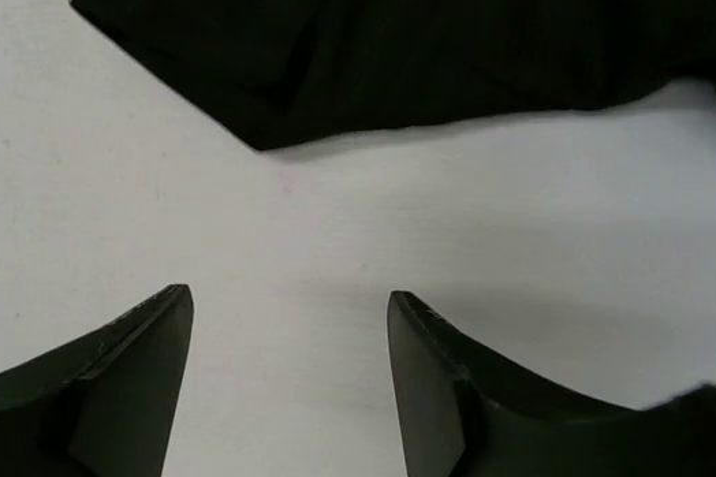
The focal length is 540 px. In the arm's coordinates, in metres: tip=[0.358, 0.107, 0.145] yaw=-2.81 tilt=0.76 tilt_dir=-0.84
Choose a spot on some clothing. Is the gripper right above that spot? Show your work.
Clothing: at (302, 23)
Spot straight below the gripper: (386, 229)
Offset right in the image: about -0.034 m
Offset up in the image: about 0.094 m
Image right, in the arm's axes = (cos(yaw), sin(yaw)) = (cos(-2.81), sin(-2.81)) = (-0.946, -0.326)
Image up, in the arm's axes = (-sin(yaw), cos(yaw)) = (0.326, -0.946)
Move = offset right * image right + offset up * image up = -0.034 * (-0.946, -0.326) + 0.094 * (0.326, -0.946) = (0.063, -0.078) m
Goal = tip + move = (0.358, 0.107) + (0.063, -0.078) = (0.421, 0.029) m
Length of the move = sqrt(0.063^2 + (-0.078)^2) = 0.100 m
Lined up (within 0.02 m)? 0.100 >= 0.02, so no
